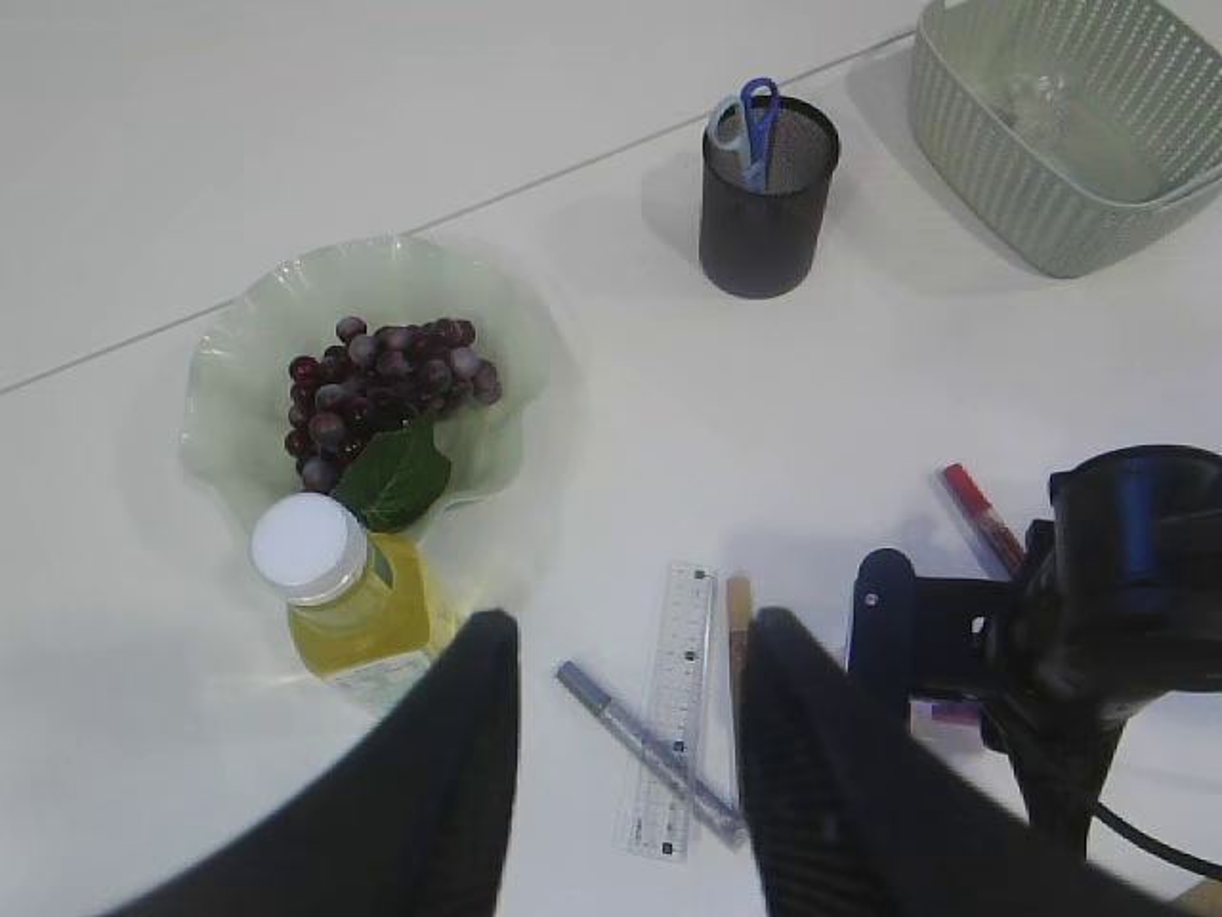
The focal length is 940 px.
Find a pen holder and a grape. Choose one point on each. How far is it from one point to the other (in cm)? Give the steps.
Pen holder: at (768, 197), depth ≈ 55.0 cm
Grape: at (384, 383), depth ≈ 54.0 cm
Gap in the image plane ≈ 24.7 cm
Depth gap = 55.0 - 54.0 = 1.0 cm
Total distance = √(gap in the image plane² + depth gap²) = √(24.7² + 1.0²) = 24.7 cm
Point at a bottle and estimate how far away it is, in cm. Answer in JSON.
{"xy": [346, 602], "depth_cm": 37.5}
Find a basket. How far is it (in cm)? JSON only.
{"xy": [1070, 134], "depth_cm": 67.5}
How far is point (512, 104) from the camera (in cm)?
73.7
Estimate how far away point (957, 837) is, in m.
0.071
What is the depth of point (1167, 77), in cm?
62.7
